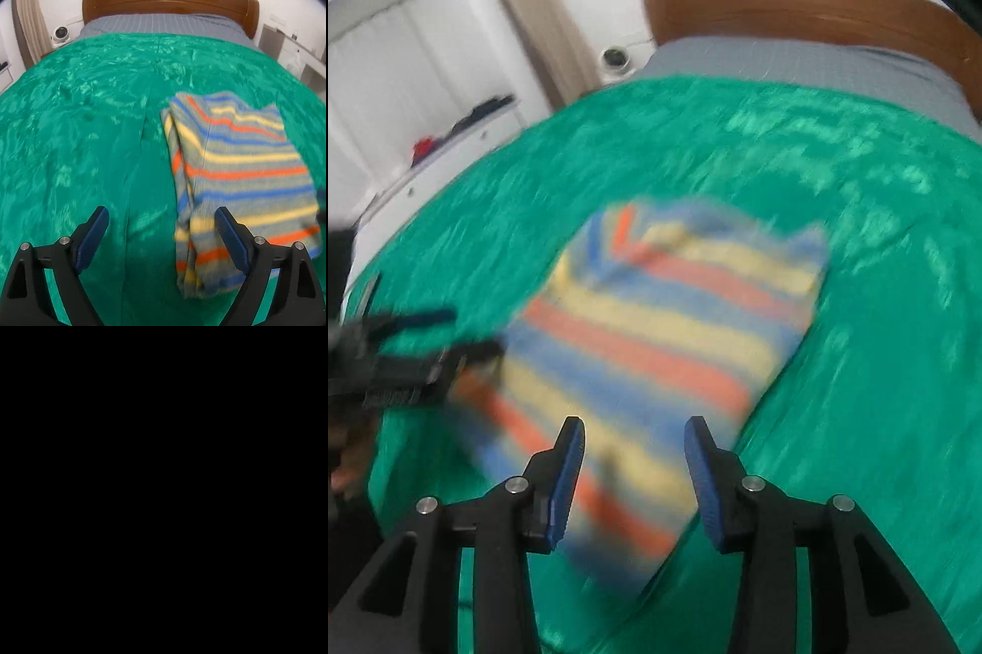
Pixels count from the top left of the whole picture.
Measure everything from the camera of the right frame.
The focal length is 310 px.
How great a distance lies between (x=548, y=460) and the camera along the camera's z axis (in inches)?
3.45

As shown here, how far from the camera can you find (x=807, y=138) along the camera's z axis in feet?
1.07

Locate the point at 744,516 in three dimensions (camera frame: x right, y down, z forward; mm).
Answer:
(24, 47, 66)

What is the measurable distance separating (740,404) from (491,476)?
0.15 metres

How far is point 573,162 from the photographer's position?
0.41 m

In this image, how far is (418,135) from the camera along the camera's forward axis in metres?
1.50

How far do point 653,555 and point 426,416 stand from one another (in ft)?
0.66

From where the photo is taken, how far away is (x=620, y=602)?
0.333 feet

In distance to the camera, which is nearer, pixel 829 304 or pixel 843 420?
pixel 843 420

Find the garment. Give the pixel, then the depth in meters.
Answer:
(663, 328), 0.184 meters

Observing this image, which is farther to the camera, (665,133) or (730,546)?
(665,133)

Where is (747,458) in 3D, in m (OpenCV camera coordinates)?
(0.045, 0.062, 0.134)

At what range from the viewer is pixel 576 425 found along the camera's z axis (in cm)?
10.9

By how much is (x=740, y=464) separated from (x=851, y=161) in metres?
0.37

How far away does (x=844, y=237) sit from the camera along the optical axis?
0.20 metres

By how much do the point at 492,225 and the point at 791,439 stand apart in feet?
1.30

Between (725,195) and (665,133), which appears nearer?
(725,195)

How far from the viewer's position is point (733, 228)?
23.2 cm
